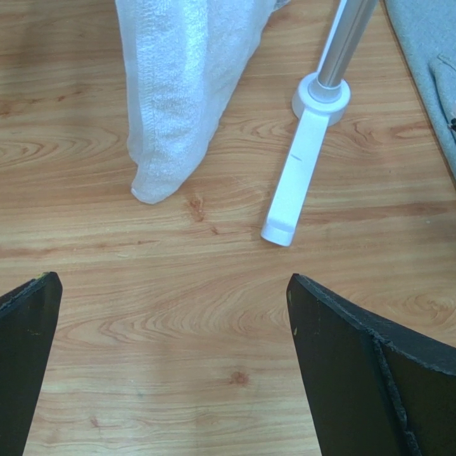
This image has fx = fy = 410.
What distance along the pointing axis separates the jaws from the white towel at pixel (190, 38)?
about 16 centimeters
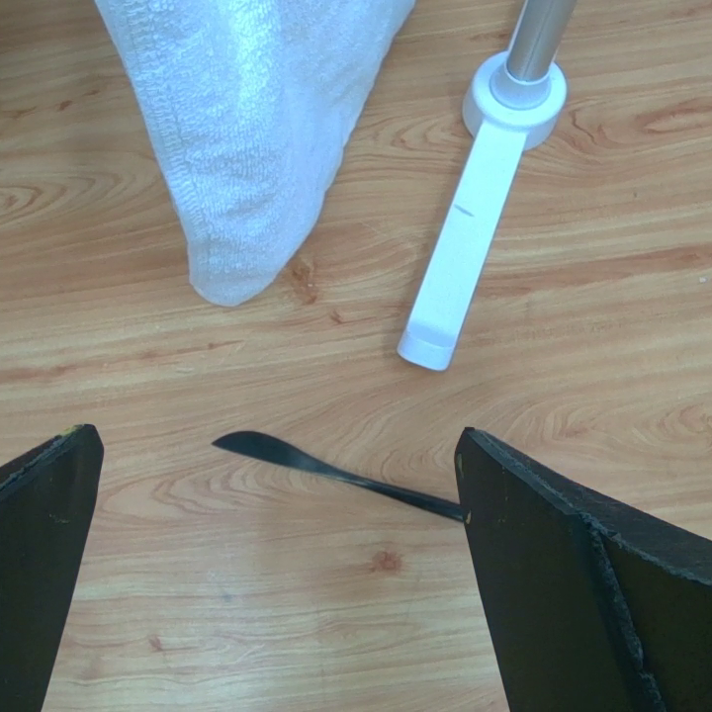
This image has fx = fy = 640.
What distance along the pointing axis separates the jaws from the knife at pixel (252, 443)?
about 12 centimeters
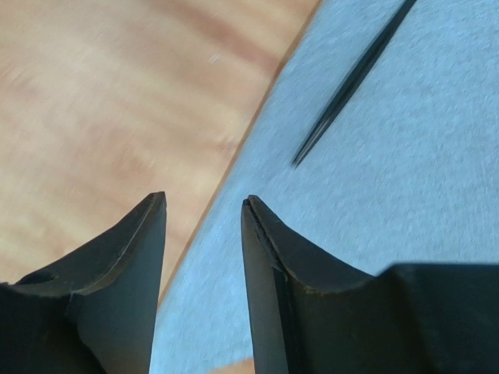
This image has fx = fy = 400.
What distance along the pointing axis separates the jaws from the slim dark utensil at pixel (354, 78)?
about 13 centimeters
